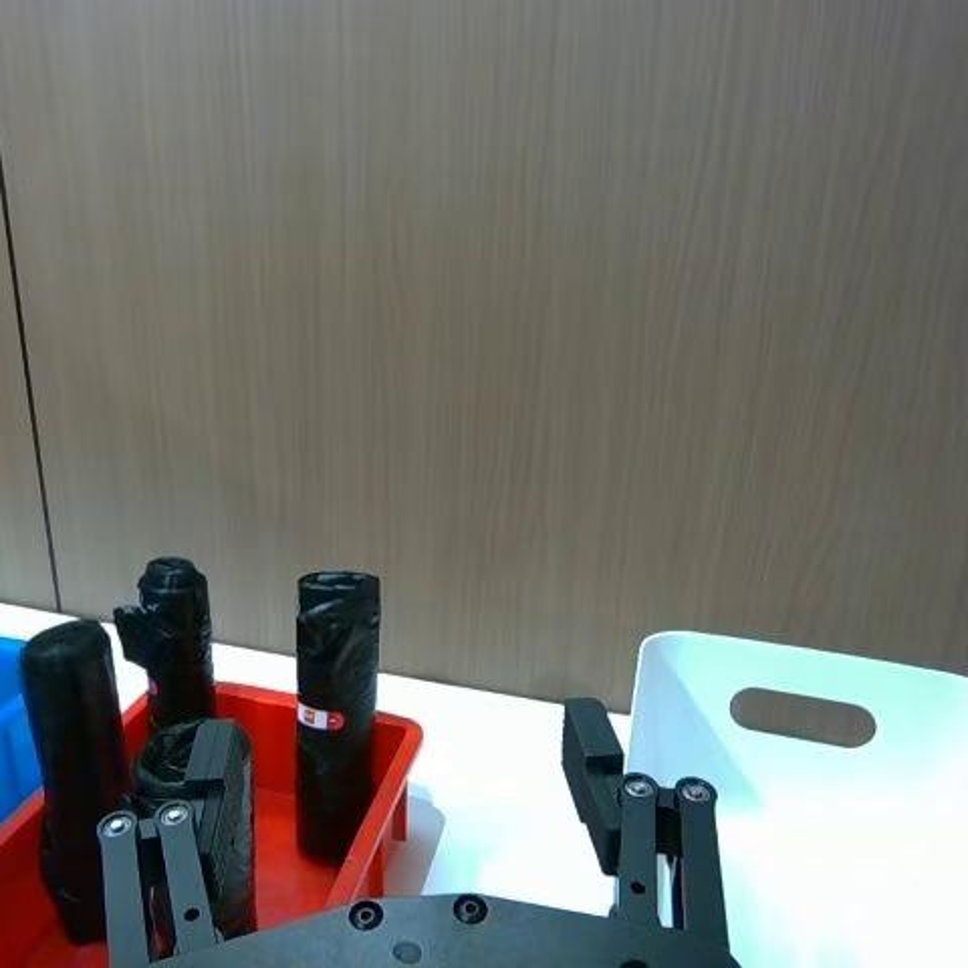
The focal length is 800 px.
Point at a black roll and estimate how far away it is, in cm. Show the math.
Location: (335, 599)
Opposite edges: (337, 571), (337, 860)
Apparent size = 860 - 571 = 289 px
Real size ~ 16.3 cm
Distance = focal length * real size / apparent size = 800 * 16.3 / 289 = 45.1 cm
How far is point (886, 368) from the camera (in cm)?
47.6
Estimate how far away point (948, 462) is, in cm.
48.0
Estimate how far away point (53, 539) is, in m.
0.716
